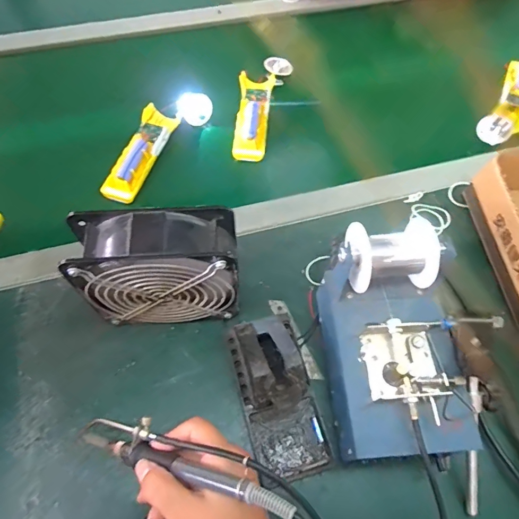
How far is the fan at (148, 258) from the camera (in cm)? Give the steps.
Endpoints: (58, 268), (238, 264)
True size ≈ 17.6 cm
Size in pixels = √((238 - 58)² + (268 - 264)²) = 180 px
Focal length ≈ 420 px
Distance = focal length · true size / size in pixels = 420 · 17.6 / 180 = 41.1 cm
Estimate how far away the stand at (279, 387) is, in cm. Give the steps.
Endpoints: (254, 320), (301, 477)
True size ≈ 15.8 cm
Size in pixels = √((301 - 254)² + (477 - 320)²) = 164 px
Distance = focal length · true size / size in pixels = 420 · 15.8 / 164 = 40.5 cm
